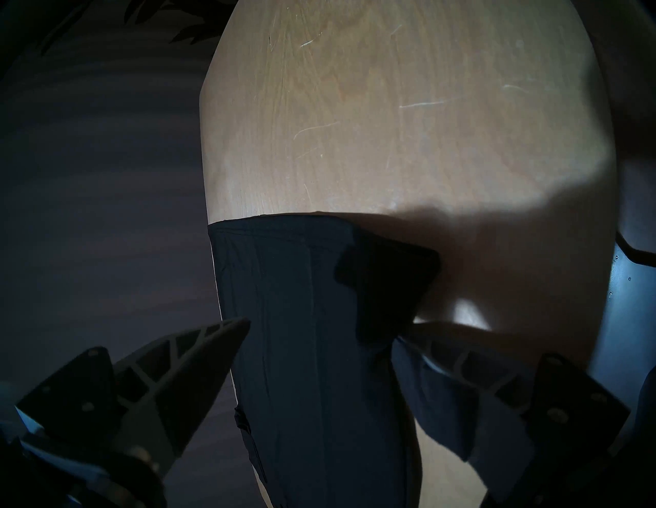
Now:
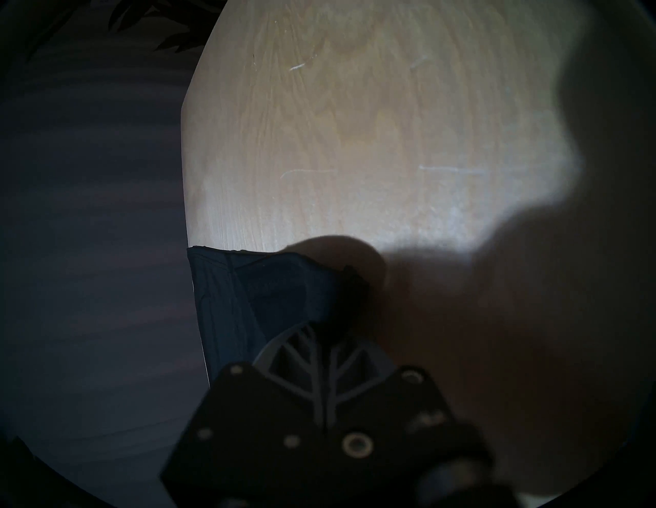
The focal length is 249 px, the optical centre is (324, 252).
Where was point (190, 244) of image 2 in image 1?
[210, 221]
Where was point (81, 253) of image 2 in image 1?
[104, 238]
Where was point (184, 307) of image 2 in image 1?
[203, 290]
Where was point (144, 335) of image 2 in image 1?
[165, 317]
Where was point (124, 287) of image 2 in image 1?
[146, 271]
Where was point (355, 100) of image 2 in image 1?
[352, 64]
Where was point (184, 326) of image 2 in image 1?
[204, 308]
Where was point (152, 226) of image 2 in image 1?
[172, 211]
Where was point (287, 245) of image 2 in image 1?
[300, 196]
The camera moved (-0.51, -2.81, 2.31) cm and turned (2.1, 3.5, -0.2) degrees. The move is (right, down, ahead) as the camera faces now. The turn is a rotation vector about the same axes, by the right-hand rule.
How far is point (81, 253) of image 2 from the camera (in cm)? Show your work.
In image 1: (104, 238)
Lens distortion: too large to triangulate
Estimated depth ≈ 73.7 cm
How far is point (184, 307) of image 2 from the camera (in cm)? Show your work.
In image 1: (203, 290)
Lens distortion: small
Corrected for the turn = (203, 290) rotated by (-2.1, -3.5, 0.2) degrees = (183, 300)
Shift in y = 300 - 307 = -7 px, too small to triangulate
Estimated depth ≈ 98.7 cm
